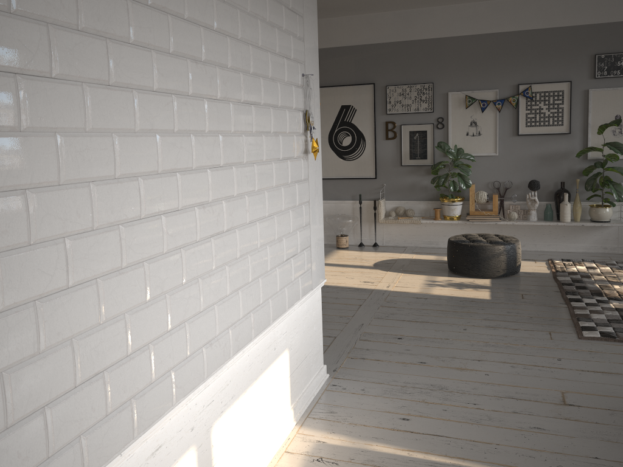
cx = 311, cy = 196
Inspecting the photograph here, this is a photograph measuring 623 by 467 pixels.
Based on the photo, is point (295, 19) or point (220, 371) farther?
point (295, 19)

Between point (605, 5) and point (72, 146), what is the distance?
646 centimetres

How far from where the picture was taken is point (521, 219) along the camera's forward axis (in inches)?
254

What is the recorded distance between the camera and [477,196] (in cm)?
643

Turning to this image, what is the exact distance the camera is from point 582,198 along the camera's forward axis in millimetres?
6315

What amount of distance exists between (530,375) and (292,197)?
1801mm

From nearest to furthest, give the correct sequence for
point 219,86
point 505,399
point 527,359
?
point 219,86
point 505,399
point 527,359

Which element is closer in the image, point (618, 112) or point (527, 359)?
point (527, 359)

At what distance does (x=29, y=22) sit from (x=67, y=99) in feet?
0.59

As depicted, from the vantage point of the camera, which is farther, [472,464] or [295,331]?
[295,331]

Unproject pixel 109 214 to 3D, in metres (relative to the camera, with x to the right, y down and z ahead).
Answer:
(-0.51, 0.05, 1.37)

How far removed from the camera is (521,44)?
6346 mm

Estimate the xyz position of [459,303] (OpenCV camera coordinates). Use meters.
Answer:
(1.25, 0.90, 4.55)

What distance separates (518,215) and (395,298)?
8.36 feet

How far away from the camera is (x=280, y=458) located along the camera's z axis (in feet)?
7.84

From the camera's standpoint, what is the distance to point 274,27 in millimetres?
2403

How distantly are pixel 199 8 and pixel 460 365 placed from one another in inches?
102

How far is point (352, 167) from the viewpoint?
7137 mm

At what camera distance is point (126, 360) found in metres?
1.45

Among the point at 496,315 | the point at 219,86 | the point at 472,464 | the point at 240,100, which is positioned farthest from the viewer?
the point at 496,315

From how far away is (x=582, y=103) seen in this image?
6.21 m

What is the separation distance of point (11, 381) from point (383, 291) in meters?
4.10

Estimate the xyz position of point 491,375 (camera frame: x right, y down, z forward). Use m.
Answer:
(1.06, 1.05, 3.15)
